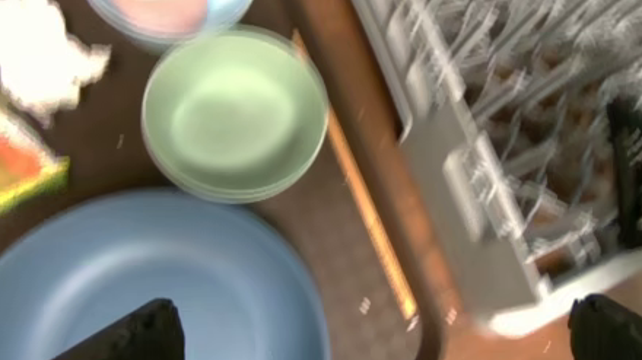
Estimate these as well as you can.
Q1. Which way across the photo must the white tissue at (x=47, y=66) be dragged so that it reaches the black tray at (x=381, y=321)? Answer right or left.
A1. Right

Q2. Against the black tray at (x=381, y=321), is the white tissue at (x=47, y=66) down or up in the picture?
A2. Up

